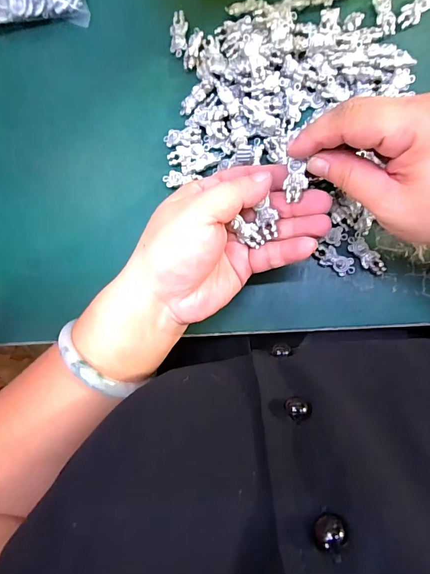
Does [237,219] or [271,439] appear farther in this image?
[237,219]

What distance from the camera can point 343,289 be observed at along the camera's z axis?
281mm

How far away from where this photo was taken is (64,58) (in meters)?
0.32

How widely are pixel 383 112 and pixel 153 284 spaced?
145 millimetres

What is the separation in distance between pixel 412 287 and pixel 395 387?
137mm

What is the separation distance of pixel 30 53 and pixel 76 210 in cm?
14.4

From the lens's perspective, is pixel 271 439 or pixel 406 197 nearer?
pixel 271 439

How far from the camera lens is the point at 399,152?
188 millimetres

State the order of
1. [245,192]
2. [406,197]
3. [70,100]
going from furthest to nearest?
[70,100] → [245,192] → [406,197]

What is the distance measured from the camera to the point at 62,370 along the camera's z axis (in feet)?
0.73

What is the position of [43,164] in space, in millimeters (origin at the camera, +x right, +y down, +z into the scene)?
(-144, -103, 314)

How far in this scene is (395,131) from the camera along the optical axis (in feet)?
0.60

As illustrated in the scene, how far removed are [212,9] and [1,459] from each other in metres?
0.35

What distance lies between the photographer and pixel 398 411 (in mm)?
153

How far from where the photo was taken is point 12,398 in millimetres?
233

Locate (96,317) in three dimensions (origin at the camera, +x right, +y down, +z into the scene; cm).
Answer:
(-7.1, 1.8, 22.4)

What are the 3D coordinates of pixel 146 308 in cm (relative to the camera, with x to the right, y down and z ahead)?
(-4.0, 1.2, 21.5)

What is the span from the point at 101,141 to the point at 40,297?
138 mm

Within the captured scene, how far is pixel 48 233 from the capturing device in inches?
12.32

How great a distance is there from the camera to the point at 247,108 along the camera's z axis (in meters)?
0.28

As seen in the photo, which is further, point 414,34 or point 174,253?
point 414,34

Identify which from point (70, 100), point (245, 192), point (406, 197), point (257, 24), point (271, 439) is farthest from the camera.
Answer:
point (70, 100)

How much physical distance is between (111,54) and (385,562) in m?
0.37
